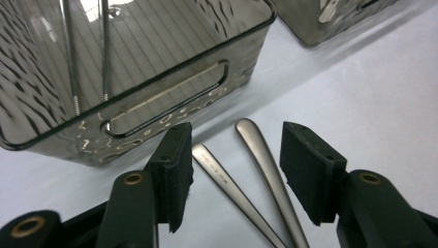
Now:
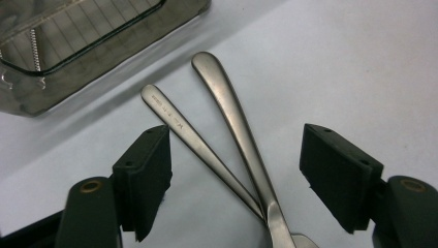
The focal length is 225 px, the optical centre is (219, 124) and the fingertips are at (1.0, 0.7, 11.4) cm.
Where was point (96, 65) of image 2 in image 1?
[158, 127]
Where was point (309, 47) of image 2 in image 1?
[330, 117]
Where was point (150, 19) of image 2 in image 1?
[209, 93]
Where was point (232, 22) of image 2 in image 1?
[267, 93]
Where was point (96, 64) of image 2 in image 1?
[159, 126]
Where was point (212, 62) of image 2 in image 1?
[252, 127]
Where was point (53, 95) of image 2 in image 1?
[119, 150]
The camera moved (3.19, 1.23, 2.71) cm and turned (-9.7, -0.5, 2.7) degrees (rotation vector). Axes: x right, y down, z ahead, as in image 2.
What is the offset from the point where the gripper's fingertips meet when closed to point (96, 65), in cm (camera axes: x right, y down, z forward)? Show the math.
Same point in image 1: (158, 127)
Lens distortion: small
Without the rotation = (158, 127) rotated by (9.7, 0.5, -2.7) degrees = (159, 92)
Shift in x = 159 - 96 = 63 px
Pixels from centre = 159 - 219 = -60 px
Depth = (focal length × move right - pixels from centre × move ahead) / shift = (225 × 3.19 - (-60) × 2.71) / 63 = (717.75 - (-162.6)) / 63 = 880.35 / 63 = 14.0 cm
Right of the camera = (x - centre x) × depth / focal length = (96 - 219) × 14.0 / 225 = -7.7 cm
Down from the camera = (y - centre y) × depth / focal length = (65 - 124) × 14.0 / 225 = -3.7 cm
Offset = (right, down, depth) - fingertips = (-7.7, -3.7, 14.0) - (1.0, 0.7, 11.4) = (-8.7, -4.4, 2.6) cm
If I closed now, would that point be between the fingertips? no
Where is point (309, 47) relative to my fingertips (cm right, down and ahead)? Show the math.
Same point in image 1: (330, 117)
Lens distortion: small
Without the rotation = (330, 117) rotated by (9.7, 0.5, -2.7) degrees = (334, 73)
Shift in y = 73 - 47 = 26 px
Pixels from centre = 73 - 124 = -51 px
Depth = (focal length × move down - pixels from centre × move ahead) / shift = (225 × 1.23 - (-51) × 2.71) / 26 = (276.75 - (-138.21)) / 26 = 414.96 / 26 = 16.0 cm
Right of the camera = (x - centre x) × depth / focal length = (309 - 219) × 16.0 / 225 = 6.4 cm
Down from the camera = (y - centre y) × depth / focal length = (47 - 124) × 16.0 / 225 = -5.5 cm
Offset = (right, down, depth) - fingertips = (6.4, -5.5, 16.0) - (1.0, 0.7, 11.4) = (5.4, -6.2, 4.6) cm
If I closed now, would that point be between the fingertips? no
